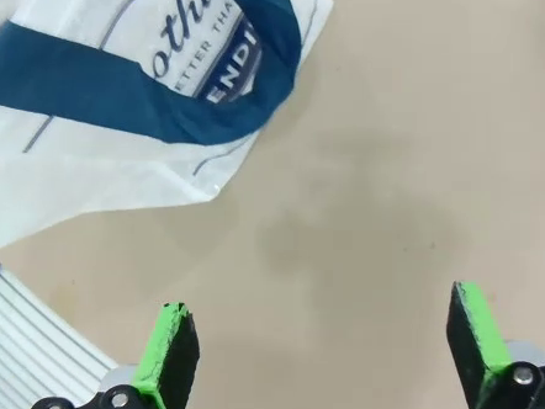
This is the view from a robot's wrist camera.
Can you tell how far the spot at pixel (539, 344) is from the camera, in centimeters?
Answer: About 38.9 cm
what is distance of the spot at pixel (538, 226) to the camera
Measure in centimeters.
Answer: About 38.7 cm
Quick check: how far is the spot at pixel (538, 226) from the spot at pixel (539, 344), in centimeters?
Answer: About 12.4 cm
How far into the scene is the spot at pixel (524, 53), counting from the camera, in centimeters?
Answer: About 38.3 cm
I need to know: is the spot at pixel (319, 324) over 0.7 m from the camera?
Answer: No
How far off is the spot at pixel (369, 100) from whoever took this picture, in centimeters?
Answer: About 40.9 cm
